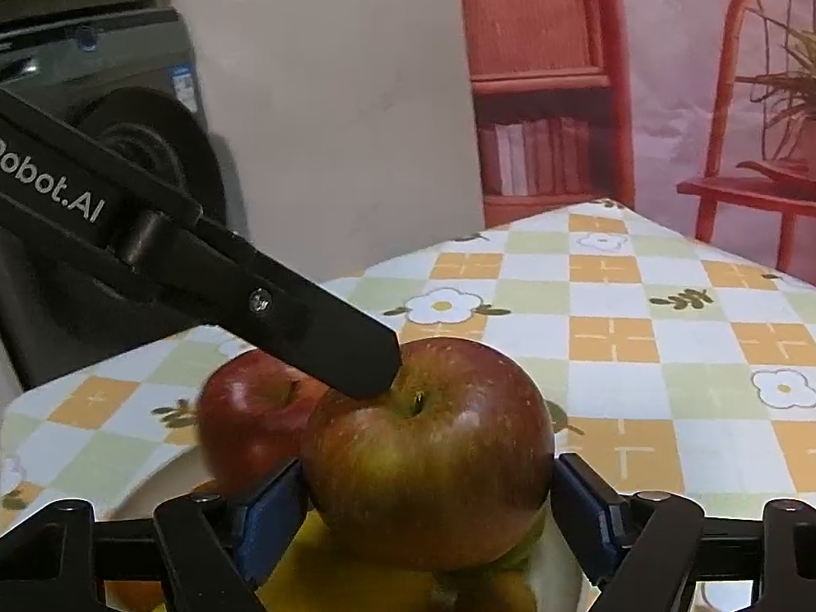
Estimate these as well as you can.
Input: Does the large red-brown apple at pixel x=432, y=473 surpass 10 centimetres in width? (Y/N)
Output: N
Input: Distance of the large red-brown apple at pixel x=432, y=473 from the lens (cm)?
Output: 12.1
